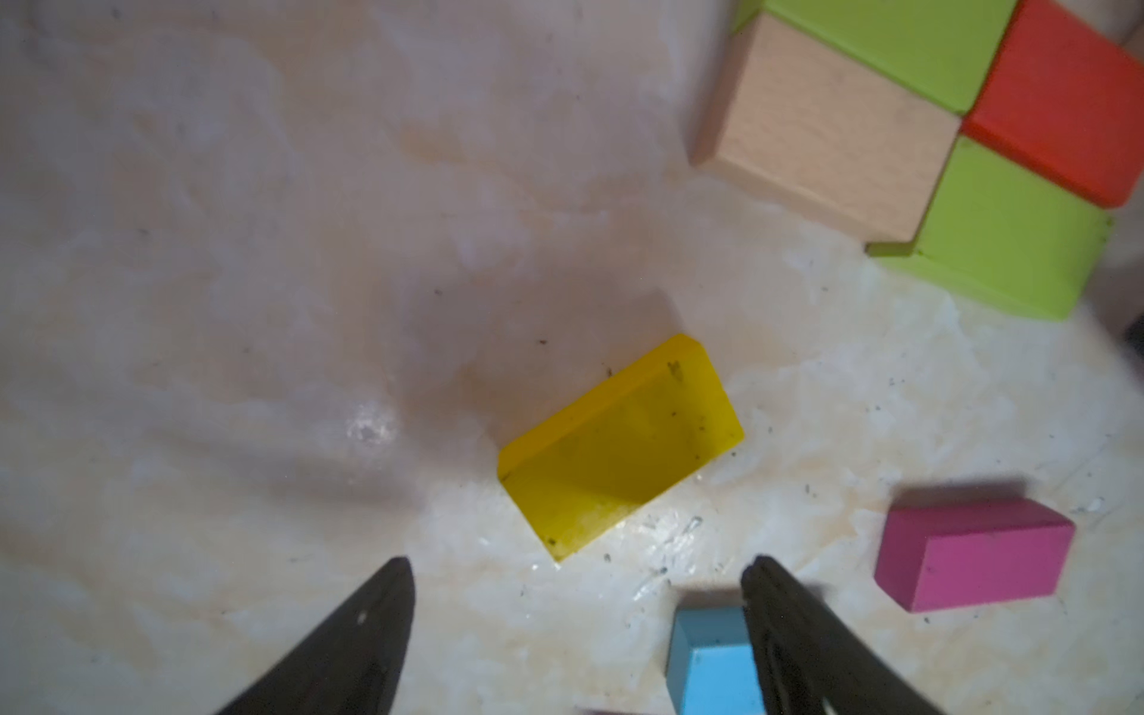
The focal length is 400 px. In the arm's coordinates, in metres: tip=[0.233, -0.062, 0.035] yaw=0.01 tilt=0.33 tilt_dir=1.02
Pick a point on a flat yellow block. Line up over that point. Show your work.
Flat yellow block: at (618, 445)
Spot straight below the gripper: (570, 546)
Gap right in the picture ~ 0.012 m
Gap up in the picture ~ 0.027 m
Picture right, in the arm's axes = (cos(yaw), sin(yaw)) = (cos(0.01), sin(0.01)) = (1.000, 0.010)
Picture up, in the arm's axes = (-sin(yaw), cos(yaw)) = (-0.010, 1.000)
Move = gap right * picture right + gap up * picture up = 0.012 * (1.000, 0.010) + 0.027 * (-0.010, 1.000) = (0.012, 0.027) m
Target = tip + move = (0.233, -0.062) + (0.012, 0.027) = (0.245, -0.035) m
Distance to move = sqrt(0.012**2 + 0.027**2) = 0.030 m
Already lined up (within 0.02 m)? 0.030 >= 0.02, so no
